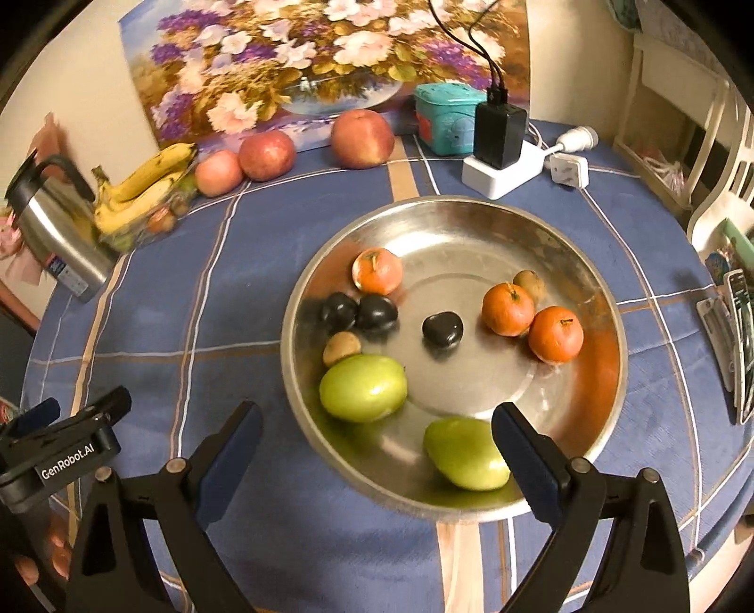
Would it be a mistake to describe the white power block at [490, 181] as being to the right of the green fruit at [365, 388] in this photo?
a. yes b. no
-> b
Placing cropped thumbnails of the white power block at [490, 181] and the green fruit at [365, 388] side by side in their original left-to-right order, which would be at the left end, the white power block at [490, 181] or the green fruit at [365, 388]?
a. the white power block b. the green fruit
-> b
